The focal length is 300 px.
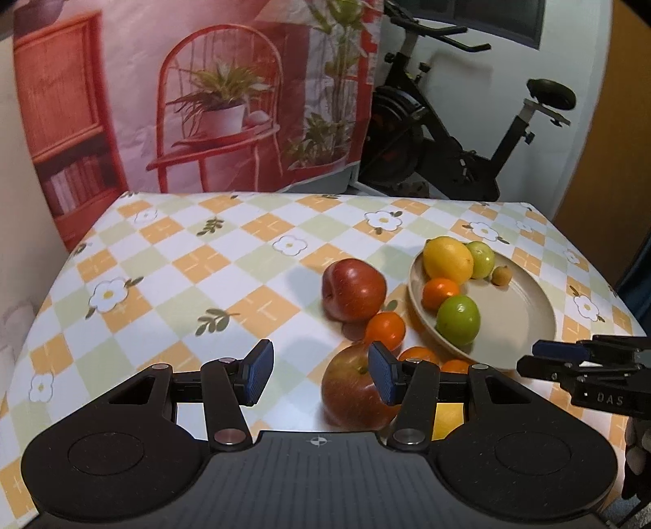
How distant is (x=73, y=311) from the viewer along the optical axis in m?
0.273

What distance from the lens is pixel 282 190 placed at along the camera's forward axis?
1103mm

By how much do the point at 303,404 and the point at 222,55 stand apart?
826mm

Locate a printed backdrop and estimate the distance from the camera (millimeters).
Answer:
(212, 101), 692 millimeters

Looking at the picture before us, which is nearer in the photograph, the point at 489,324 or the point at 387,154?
the point at 489,324

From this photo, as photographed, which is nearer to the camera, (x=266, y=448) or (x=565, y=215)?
(x=266, y=448)

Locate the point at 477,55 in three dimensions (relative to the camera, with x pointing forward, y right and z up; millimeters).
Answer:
(1009, 752, 1040)

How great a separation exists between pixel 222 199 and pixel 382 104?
1083mm

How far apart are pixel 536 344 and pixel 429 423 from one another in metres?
0.240

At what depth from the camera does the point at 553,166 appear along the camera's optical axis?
1041 millimetres

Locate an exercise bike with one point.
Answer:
(445, 136)

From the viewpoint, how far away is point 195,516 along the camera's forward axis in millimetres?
36

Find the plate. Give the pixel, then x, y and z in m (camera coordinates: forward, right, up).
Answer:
(529,321), at (0.307, 0.260, -0.057)

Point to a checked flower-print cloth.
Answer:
(195,276)

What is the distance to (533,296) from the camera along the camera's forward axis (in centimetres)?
32.5

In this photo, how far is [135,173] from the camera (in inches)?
25.06

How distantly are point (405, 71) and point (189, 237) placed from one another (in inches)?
48.08

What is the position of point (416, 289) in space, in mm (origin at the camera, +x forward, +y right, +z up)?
(331, 110, -16)

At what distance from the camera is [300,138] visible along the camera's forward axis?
1019 millimetres

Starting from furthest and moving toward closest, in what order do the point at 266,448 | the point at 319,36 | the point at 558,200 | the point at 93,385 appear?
the point at 558,200, the point at 319,36, the point at 93,385, the point at 266,448

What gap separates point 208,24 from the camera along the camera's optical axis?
1.747ft
